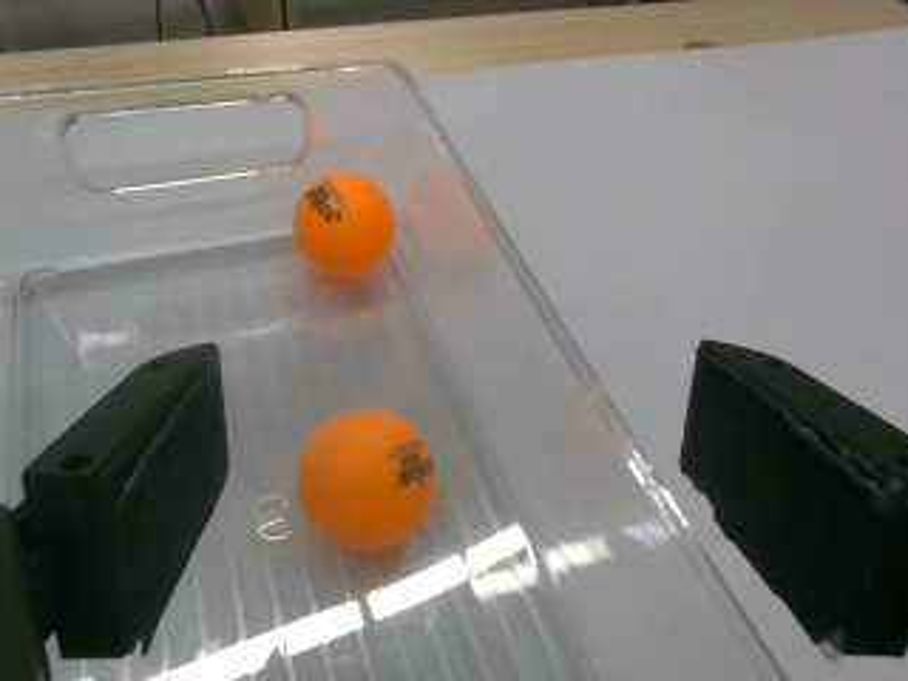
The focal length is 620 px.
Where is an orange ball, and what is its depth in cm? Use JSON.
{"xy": [367, 466], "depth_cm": 16.8}
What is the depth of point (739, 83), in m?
0.390
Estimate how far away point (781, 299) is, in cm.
28.0
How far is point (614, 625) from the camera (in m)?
0.188
